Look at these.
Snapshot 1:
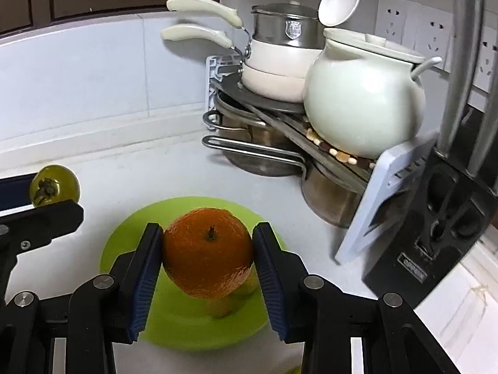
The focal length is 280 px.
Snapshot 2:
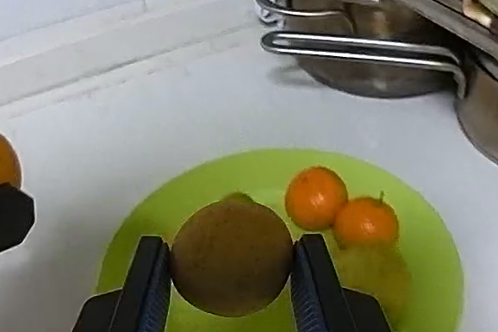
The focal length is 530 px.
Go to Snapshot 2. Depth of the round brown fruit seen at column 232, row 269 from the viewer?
108 mm.
